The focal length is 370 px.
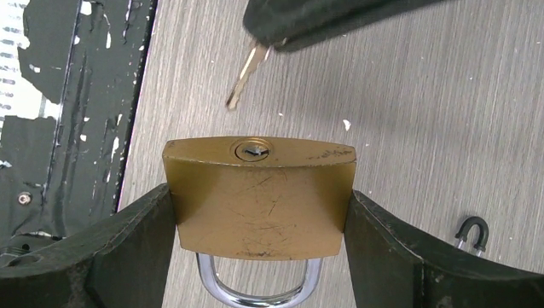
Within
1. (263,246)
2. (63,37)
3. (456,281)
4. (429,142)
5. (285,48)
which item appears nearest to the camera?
(456,281)

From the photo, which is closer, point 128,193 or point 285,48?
point 285,48

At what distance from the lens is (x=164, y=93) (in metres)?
0.331

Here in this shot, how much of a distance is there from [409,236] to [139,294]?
7.7cm

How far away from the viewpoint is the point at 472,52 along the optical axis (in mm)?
358

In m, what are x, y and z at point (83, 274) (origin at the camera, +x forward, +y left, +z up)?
(0.072, 0.038, -0.024)

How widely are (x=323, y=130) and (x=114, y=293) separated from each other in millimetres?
278

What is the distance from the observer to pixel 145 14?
327 mm

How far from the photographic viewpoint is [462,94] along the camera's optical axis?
1.174 feet

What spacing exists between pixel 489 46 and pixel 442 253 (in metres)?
0.350

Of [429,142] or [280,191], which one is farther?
[429,142]

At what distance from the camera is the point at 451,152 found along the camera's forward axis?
35.9 centimetres

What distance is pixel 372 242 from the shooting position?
11.1cm

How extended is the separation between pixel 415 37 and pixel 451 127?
9.3 cm

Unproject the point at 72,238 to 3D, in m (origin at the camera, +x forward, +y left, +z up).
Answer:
(0.092, 0.050, -0.021)

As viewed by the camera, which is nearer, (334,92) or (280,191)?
(280,191)

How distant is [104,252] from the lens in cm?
8.2

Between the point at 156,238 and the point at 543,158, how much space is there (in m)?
0.397

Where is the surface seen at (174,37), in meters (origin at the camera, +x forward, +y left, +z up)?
(0.330, 0.088, 0.104)

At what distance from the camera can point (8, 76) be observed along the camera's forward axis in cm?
31.5

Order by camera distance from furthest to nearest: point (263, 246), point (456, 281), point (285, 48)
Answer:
point (263, 246) > point (285, 48) > point (456, 281)

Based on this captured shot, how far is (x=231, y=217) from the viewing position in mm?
136

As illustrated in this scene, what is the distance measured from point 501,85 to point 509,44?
0.134 feet
